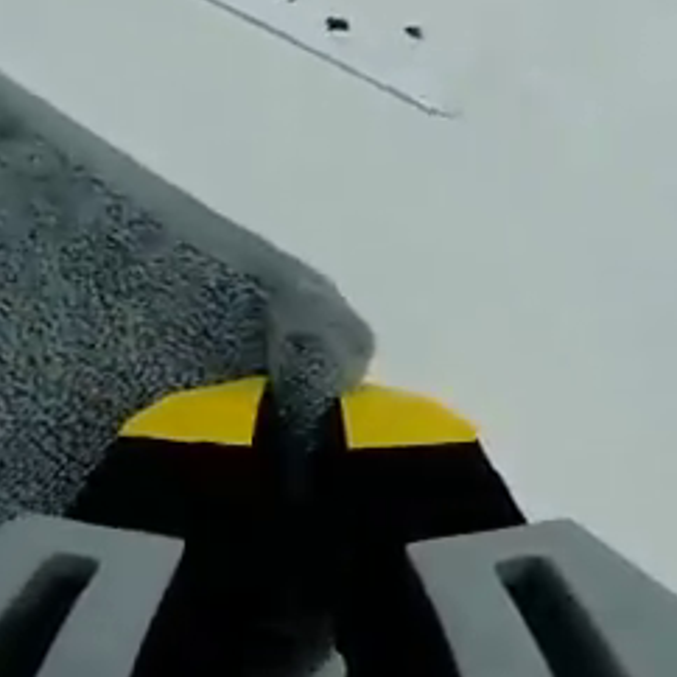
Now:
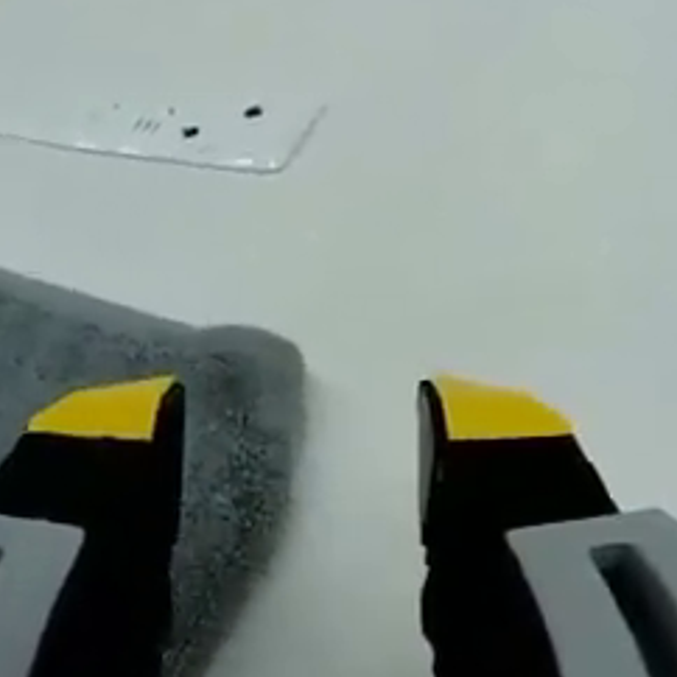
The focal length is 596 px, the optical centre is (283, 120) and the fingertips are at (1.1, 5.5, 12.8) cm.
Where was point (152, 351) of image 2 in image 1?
[241, 284]
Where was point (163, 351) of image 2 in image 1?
[253, 289]
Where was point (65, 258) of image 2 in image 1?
[114, 102]
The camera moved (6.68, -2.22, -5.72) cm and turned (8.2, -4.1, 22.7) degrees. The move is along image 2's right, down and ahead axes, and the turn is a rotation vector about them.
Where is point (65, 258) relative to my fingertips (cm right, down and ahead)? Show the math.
In image 1: (114, 102)
Lens distortion: too large to triangulate
Depth ≈ 24.5 cm
Right of the camera ≈ -9.6 cm
Down from the camera ≈ 6.1 cm
Offset = (right, down, depth) − fingertips = (-9.6, 6.1, 24.5) − (1.1, 5.5, 12.8) = (-10.7, 0.6, 11.7) cm
Between the fingers? no
